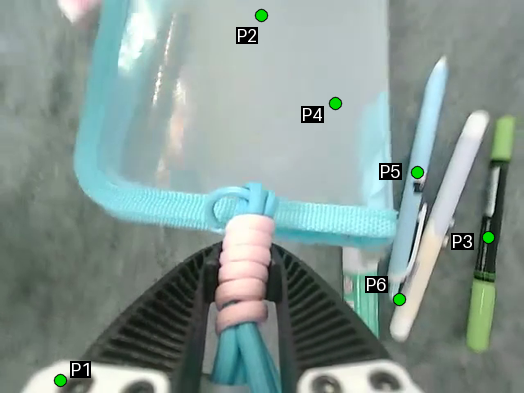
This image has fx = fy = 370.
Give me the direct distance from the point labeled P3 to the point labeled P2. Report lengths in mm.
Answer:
Close to 193 mm.
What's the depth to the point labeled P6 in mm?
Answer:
The point labeled P6 sits about 227 mm away.
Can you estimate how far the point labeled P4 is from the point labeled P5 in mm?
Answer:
Approximately 65 mm.
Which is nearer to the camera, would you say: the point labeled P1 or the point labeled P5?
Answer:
Going with the point labeled P1.
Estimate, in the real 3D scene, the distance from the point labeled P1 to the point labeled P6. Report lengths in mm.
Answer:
Estimated: 199 mm.
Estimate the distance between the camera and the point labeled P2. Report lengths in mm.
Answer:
229 mm or so.
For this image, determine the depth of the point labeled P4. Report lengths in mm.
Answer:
Maybe 228 mm.
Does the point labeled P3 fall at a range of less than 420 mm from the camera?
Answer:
Yes
